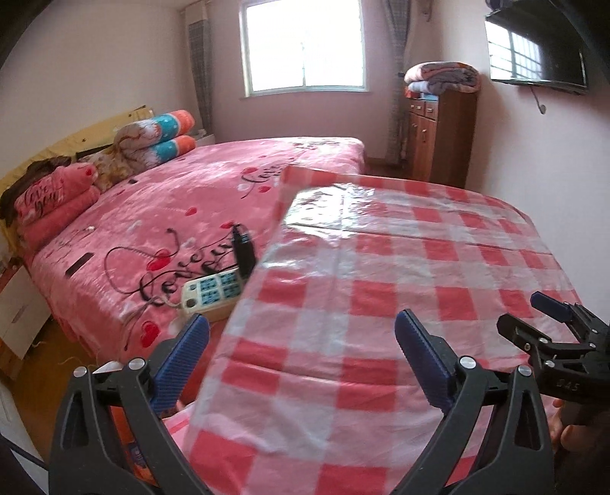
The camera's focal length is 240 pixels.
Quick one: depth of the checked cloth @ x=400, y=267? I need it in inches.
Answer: Somewhere near 12.1 inches.
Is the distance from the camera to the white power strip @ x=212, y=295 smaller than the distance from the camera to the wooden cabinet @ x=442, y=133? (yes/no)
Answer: Yes
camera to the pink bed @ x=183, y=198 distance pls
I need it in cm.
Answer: Its depth is about 83.7 centimeters.
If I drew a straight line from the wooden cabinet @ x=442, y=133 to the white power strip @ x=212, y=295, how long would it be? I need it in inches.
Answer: Somewhere around 64.1 inches.
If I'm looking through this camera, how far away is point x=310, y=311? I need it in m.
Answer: It's about 0.261 meters away.
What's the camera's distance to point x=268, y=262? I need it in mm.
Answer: Somewhere near 331 millimeters.
